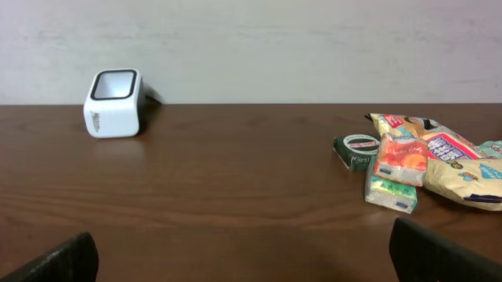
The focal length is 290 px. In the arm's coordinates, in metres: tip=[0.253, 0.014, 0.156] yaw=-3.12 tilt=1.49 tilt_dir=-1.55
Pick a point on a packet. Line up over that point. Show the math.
Packet: pixel (389, 193)
Going straight down, the gripper lands: below the image
Gap right in the image ~ 0.176 m
Gap up in the image ~ 0.198 m
Image right, in the arm's axes = (cos(yaw), sin(yaw)) = (cos(-3.12), sin(-3.12)) = (-1.000, -0.022)
Image up, in the arm's axes = (-sin(yaw), cos(yaw)) = (0.022, -1.000)
Move = gap right * image right + gap up * image up = 0.176 * (-1.000, -0.022) + 0.198 * (0.022, -1.000) = (-0.172, -0.202) m
Target = tip + move = (0.253, 0.014) + (-0.172, -0.202) = (0.081, -0.188) m
Length of the move = sqrt((-0.172)**2 + (-0.202)**2) = 0.265 m
Lined up before the move (within 0.02 m)? 0.265 >= 0.02, so no
